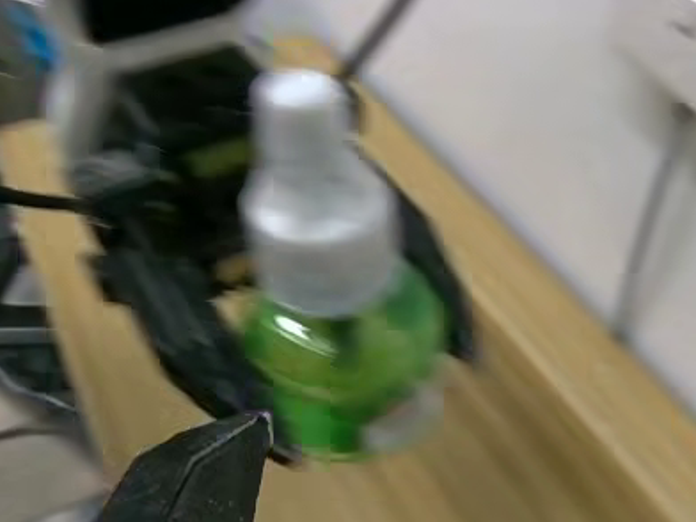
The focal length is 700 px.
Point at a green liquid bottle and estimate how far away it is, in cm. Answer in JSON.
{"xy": [343, 331], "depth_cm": 13.9}
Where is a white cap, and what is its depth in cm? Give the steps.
Position in the image: (320, 212)
Edges: (305, 71), (330, 317)
Apparent size = √((330 − 305)² + (317 − 71)²) = 247 px
Real size ≈ 4.5 cm
Distance from the camera = focal length × real size ÷ apparent size = 700 × 4.5 ÷ 247 = 12.8 cm
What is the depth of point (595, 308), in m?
0.438
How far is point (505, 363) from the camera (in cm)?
42.5
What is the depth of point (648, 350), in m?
0.405
